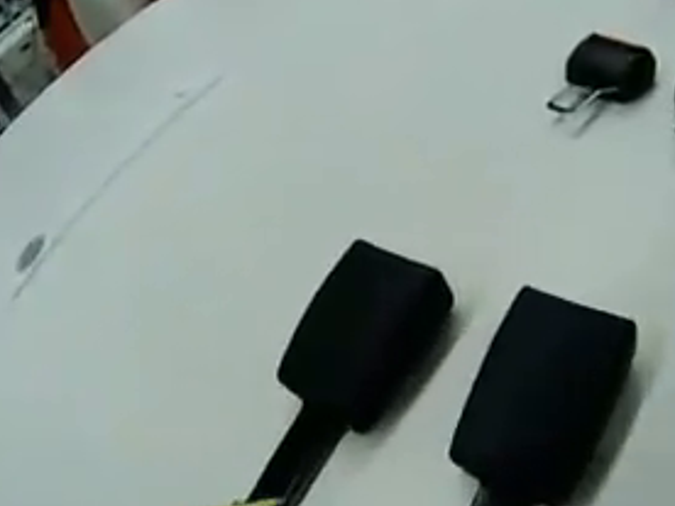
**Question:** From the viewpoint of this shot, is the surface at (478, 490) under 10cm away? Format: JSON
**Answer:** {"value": false}

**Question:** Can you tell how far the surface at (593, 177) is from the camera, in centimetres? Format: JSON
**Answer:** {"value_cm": 25.0}

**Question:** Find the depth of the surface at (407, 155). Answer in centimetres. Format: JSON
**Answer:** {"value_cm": 31.0}

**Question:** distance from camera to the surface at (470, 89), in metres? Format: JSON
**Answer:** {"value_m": 0.336}

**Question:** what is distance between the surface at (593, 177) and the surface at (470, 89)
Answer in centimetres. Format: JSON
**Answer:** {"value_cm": 12.2}

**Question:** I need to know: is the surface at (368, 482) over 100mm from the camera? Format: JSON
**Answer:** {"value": true}

